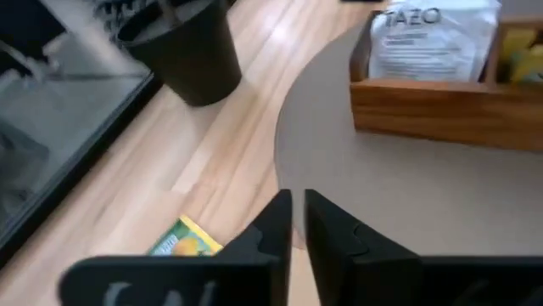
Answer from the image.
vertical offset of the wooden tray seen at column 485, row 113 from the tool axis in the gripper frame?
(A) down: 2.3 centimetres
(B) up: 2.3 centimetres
B
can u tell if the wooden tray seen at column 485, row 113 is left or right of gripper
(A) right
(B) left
A
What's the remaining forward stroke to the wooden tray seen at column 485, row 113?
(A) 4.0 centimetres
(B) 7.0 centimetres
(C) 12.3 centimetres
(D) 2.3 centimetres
B
